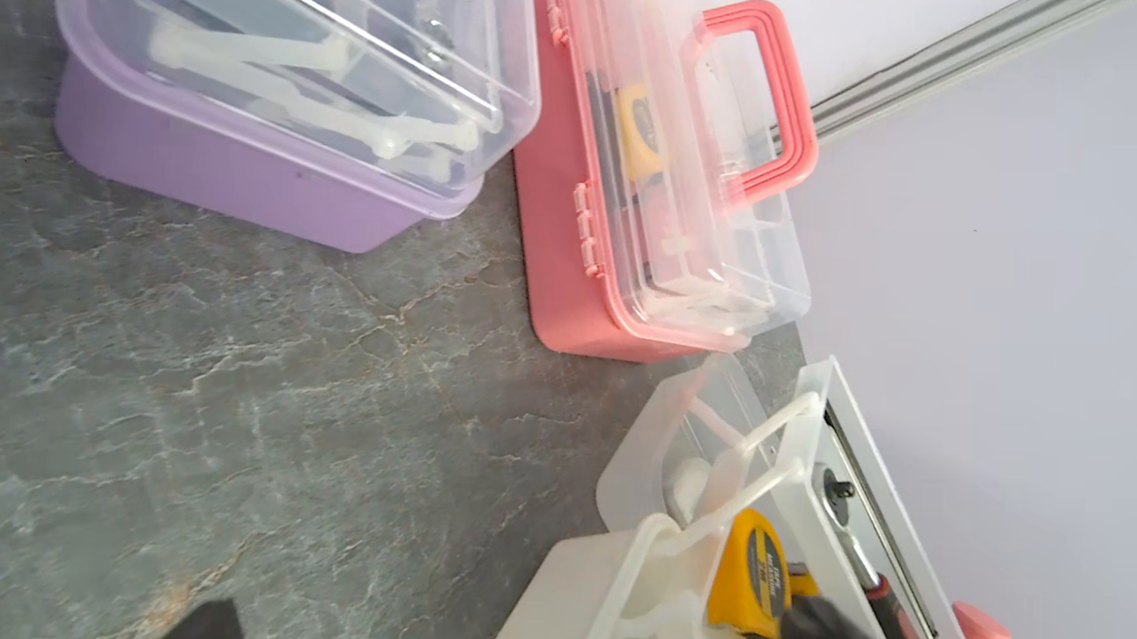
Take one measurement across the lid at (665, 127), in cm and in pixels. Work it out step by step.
True size: about 13.3 cm
Edge pixels: (587, 142), (806, 102)
Size in the image = sqrt((806 - 587)^2 + (142 - 102)^2) = 223 px
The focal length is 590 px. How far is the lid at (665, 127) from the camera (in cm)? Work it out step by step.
Depth = focal length * true size / size in the image = 590 * 13.3 / 223 = 35.2 cm
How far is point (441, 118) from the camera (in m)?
0.22
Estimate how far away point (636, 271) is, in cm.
33.5
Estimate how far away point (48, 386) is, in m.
0.20
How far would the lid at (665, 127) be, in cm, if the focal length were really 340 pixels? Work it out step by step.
Depth = focal length * true size / size in the image = 340 * 13.3 / 223 = 20.3 cm
